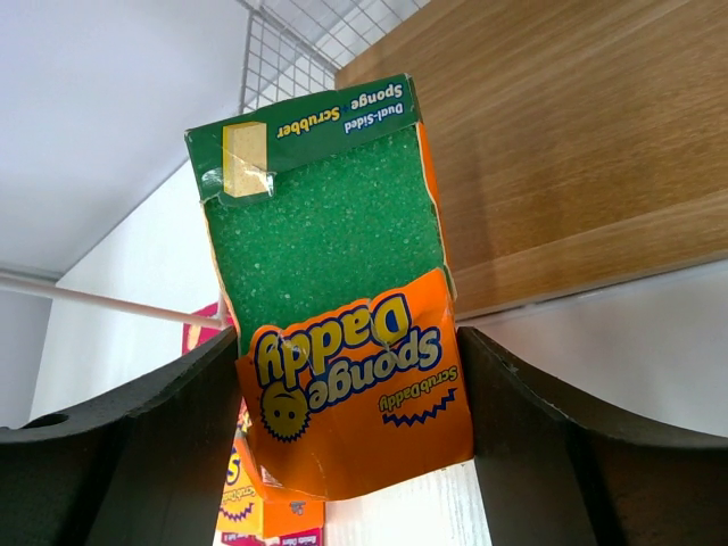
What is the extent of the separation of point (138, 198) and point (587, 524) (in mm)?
662

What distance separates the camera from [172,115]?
18.42 inches

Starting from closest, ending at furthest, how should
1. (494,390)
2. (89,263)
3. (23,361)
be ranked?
(494,390) < (89,263) < (23,361)

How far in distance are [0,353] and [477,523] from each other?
2.905 feet

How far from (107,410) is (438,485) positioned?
15.9 cm

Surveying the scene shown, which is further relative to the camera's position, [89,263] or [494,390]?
[89,263]

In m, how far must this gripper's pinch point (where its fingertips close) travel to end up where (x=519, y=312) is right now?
0.082

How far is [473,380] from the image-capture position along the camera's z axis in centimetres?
13.1

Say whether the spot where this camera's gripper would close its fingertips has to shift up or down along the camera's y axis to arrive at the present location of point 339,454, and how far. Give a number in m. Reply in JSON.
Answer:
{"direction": "down", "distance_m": 0.029}

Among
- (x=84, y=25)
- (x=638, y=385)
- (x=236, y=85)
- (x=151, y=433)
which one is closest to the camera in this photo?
(x=151, y=433)

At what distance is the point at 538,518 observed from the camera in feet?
0.279

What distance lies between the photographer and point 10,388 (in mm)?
755

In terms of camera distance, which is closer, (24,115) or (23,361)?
(24,115)

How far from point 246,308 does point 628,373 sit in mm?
134

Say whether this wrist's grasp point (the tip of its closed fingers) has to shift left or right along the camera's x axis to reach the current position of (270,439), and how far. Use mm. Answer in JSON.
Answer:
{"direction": "left", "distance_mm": 22}

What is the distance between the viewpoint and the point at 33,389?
77.7 cm

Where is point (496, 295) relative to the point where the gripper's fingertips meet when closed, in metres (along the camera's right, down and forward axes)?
(0.059, -0.012, 0.038)

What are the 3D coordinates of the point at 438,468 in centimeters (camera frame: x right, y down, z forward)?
(2.1, 5.3, 12.2)

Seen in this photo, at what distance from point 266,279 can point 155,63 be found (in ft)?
1.240

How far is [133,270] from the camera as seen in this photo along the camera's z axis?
53.4 cm

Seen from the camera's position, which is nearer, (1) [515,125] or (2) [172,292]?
(1) [515,125]

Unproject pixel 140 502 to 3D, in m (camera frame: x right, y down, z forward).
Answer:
(-0.038, 0.038, 0.075)

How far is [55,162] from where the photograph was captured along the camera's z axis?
527 mm

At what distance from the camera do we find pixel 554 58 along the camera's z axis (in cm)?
19.4

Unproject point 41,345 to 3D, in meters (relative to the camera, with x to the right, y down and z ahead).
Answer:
(-0.588, 0.125, 0.804)

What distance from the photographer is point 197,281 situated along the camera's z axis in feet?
1.337

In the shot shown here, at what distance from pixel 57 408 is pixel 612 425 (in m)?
0.734
